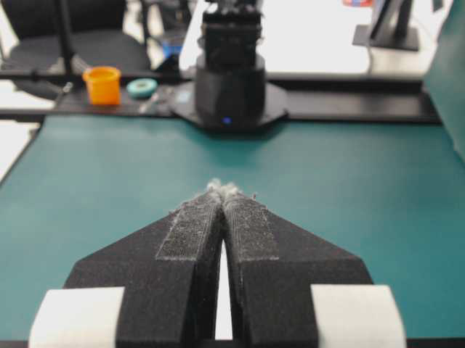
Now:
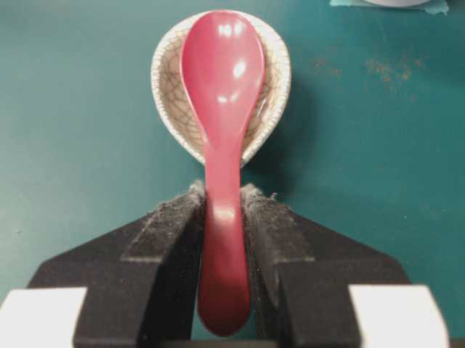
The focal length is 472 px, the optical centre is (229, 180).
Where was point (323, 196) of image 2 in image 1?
out of view
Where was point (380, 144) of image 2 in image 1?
out of view
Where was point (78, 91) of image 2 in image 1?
out of view
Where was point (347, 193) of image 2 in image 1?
out of view
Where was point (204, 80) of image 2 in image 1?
out of view
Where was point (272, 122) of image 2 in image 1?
out of view
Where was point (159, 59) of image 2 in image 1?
out of view
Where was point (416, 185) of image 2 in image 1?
out of view
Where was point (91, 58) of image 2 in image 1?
out of view
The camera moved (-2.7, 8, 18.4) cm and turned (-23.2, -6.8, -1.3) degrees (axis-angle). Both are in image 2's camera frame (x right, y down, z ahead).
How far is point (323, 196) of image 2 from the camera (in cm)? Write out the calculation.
Match in image 1: out of view, so can't triangulate
Estimated depth ~ 20.8 cm
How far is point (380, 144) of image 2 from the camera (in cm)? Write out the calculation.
Match in image 1: out of view, so can't triangulate
Estimated depth ~ 22.2 cm
